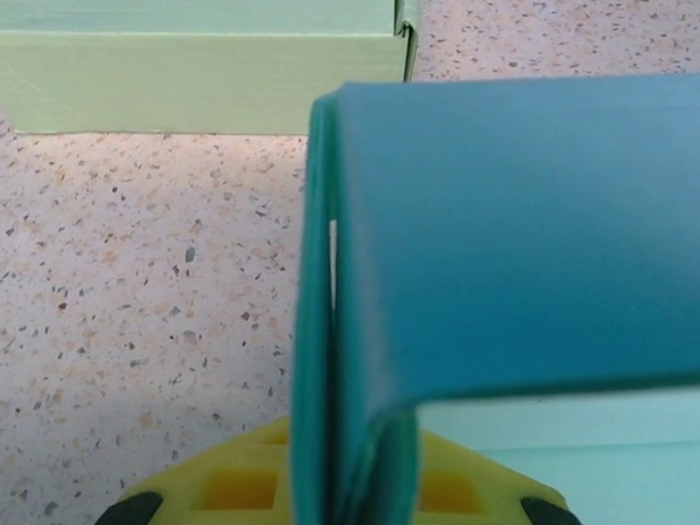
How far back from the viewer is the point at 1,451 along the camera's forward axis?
129mm

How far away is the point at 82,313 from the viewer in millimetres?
149

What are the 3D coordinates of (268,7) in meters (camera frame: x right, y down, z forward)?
(-0.027, -0.083, 0.160)

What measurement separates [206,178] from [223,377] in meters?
0.073

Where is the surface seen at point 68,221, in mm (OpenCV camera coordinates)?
(-96, -14, 166)

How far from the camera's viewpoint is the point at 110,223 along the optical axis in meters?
0.166

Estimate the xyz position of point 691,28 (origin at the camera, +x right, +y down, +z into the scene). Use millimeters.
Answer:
(145, -99, 214)

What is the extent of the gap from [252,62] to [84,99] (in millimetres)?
65

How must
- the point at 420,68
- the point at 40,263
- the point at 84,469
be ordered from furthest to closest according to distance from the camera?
the point at 420,68 → the point at 40,263 → the point at 84,469

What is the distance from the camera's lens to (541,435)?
0.123m

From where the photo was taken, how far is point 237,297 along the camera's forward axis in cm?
15.2

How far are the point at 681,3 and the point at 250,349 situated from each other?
238 mm

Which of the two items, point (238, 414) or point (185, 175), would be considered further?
point (185, 175)

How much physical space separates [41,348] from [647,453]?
0.550 ft

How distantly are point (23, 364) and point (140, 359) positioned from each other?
0.113 feet

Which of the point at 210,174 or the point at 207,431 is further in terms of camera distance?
the point at 210,174

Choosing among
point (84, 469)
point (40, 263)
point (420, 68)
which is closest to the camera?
point (84, 469)

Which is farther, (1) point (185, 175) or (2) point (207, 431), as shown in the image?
(1) point (185, 175)

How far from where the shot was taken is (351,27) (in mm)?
154

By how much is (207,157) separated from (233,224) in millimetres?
32

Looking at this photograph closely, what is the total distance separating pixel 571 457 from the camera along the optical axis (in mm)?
128

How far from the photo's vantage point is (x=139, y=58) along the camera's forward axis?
0.160 meters

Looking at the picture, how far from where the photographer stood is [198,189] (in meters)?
0.173
